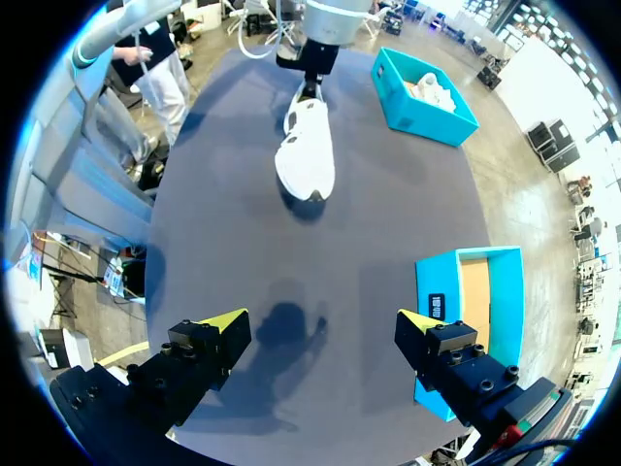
From the lens, the surface at (395, 318) is about 41.0 cm away.
As for the surface at (473, 229) and the surface at (172, 315), the farther away is the surface at (473, 229).
Between the surface at (473, 229) and the surface at (226, 236), the distance is 67.8 cm.
